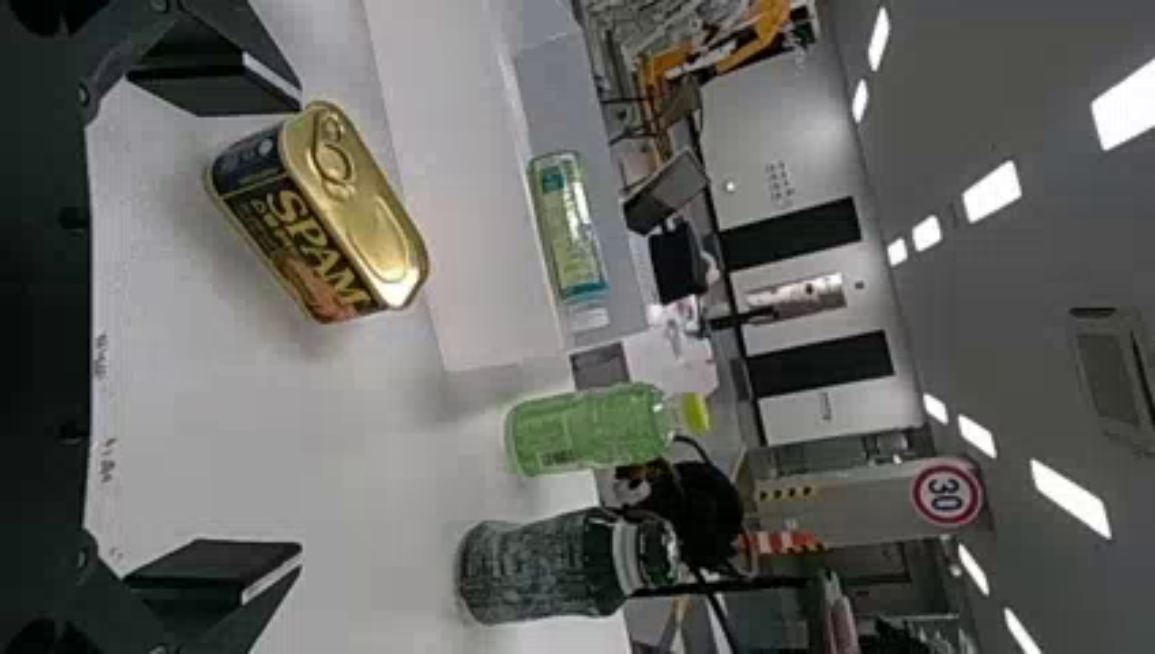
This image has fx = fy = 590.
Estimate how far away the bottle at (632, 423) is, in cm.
45.9
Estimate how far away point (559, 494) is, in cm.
53.5
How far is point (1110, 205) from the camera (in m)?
3.127
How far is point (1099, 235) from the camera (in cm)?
329.1
